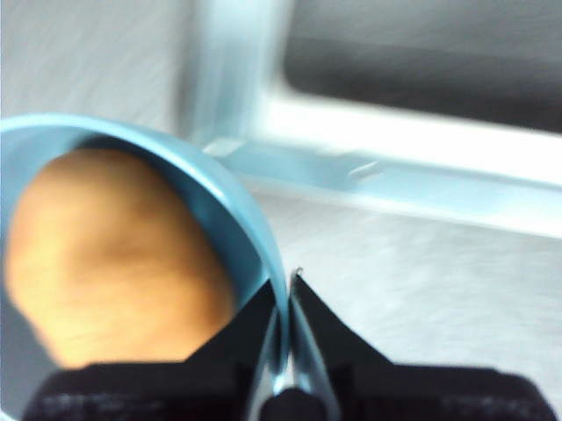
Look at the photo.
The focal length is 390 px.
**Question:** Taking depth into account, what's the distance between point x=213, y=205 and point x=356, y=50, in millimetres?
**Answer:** 125 mm

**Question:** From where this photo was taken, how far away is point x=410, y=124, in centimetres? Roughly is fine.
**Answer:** 21 cm

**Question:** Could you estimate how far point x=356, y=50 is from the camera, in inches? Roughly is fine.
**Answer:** 8 in

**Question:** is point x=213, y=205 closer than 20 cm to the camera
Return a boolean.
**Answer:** True

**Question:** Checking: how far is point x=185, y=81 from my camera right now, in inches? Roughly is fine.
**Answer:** 9 in

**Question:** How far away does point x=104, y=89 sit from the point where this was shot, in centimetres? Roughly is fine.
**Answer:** 23 cm

